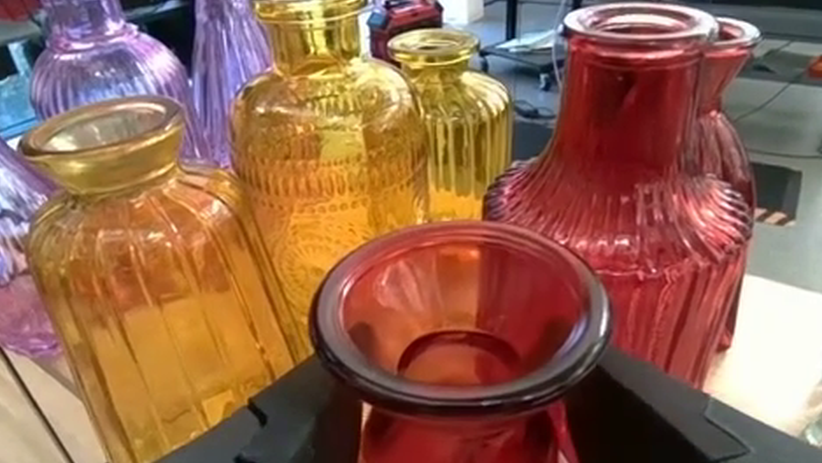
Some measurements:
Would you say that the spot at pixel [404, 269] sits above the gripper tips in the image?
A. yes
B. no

A

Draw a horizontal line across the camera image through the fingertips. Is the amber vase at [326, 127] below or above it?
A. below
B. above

B

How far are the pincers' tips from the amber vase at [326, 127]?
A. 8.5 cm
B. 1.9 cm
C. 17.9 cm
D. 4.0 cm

A

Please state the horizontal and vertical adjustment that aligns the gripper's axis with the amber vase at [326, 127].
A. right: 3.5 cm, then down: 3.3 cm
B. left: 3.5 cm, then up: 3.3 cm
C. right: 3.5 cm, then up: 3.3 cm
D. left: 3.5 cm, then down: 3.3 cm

B

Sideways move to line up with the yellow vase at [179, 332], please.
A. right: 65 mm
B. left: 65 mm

B

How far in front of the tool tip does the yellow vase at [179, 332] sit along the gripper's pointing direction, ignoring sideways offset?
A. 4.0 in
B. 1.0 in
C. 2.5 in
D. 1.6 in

B

